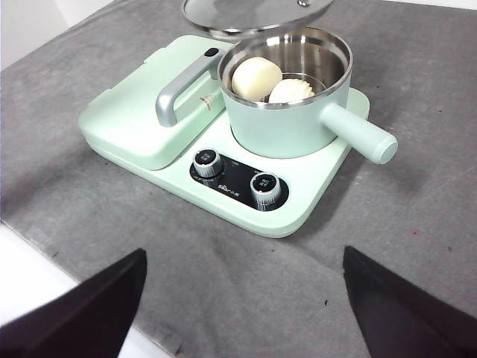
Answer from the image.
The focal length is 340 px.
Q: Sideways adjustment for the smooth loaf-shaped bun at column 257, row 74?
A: Right by 0.016 m.
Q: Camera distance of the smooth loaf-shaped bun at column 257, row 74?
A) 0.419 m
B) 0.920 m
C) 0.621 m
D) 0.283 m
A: A)
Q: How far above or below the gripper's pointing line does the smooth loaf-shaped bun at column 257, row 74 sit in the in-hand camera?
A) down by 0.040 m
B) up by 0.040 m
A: B)
